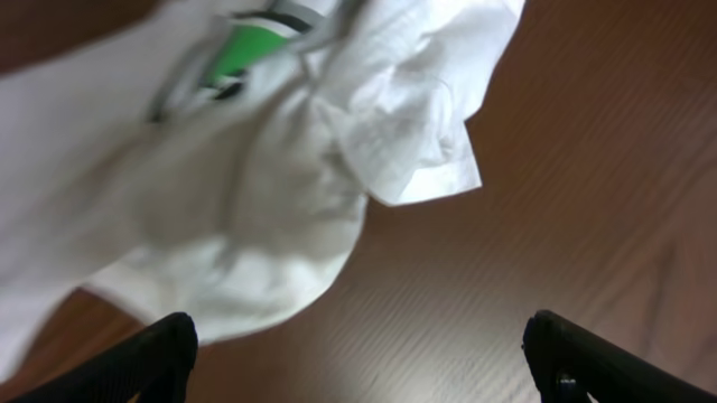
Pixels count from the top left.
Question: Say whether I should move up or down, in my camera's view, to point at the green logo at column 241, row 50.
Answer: up

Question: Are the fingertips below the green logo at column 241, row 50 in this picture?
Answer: yes

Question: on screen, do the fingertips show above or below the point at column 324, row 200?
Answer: below

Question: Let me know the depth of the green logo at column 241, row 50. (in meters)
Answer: 0.187 m

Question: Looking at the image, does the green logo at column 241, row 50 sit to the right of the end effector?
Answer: no

